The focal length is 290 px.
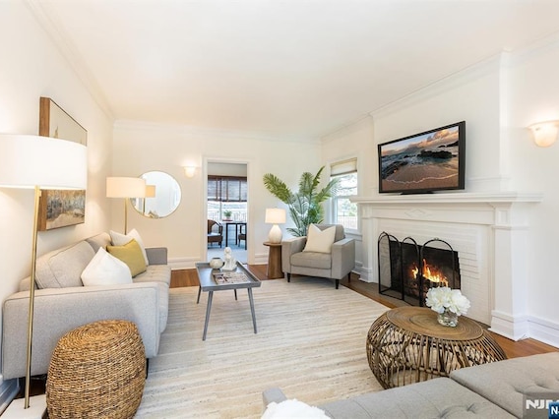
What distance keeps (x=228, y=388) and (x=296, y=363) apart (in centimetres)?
56

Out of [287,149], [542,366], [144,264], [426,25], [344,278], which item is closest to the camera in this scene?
[542,366]

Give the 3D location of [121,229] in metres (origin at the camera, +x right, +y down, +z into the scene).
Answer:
(-2.77, 0.35, 4.93)

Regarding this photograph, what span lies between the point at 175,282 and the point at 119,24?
11.1 feet

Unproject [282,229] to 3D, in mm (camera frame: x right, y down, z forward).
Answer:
(65, 426, 6033)

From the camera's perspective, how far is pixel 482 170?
3040 millimetres

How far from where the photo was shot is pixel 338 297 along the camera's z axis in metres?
3.76

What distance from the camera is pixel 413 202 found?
12.1 feet

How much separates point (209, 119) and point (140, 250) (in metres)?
2.60

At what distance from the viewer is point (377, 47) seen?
2691mm

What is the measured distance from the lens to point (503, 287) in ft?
9.18

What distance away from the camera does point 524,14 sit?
2277 mm

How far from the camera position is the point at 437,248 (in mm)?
3474

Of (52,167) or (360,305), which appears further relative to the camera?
(360,305)

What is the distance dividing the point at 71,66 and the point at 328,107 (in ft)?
10.5

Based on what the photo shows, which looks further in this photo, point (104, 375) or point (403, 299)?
point (403, 299)

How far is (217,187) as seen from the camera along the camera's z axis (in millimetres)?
9570

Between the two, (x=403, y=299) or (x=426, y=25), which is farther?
(x=403, y=299)

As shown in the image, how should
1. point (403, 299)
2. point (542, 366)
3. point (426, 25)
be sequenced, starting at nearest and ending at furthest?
point (542, 366)
point (426, 25)
point (403, 299)

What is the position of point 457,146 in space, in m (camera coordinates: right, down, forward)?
(1.93, -0.69, 3.18)

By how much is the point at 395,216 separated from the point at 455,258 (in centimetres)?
101

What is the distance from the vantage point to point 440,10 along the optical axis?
86.3 inches

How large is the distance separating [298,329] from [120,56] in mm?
3212
